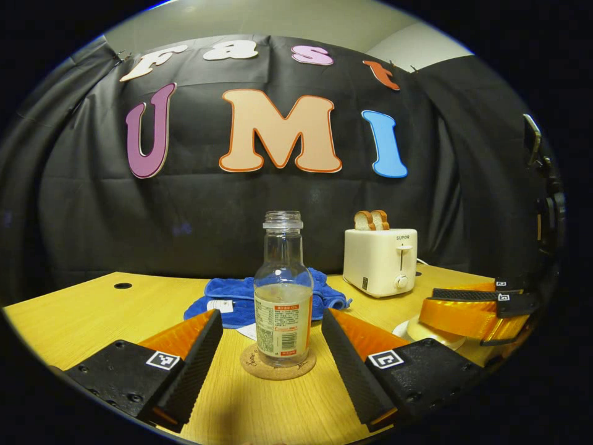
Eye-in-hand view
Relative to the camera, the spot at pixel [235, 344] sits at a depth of twenty-one centimetres.
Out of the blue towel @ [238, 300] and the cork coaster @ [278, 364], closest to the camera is the cork coaster.
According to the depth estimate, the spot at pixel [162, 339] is eight centimetres from the camera.
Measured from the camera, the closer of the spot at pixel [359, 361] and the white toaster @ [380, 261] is the spot at pixel [359, 361].
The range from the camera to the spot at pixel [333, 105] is fifty-four centimetres.
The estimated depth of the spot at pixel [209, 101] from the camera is forty-six centimetres.
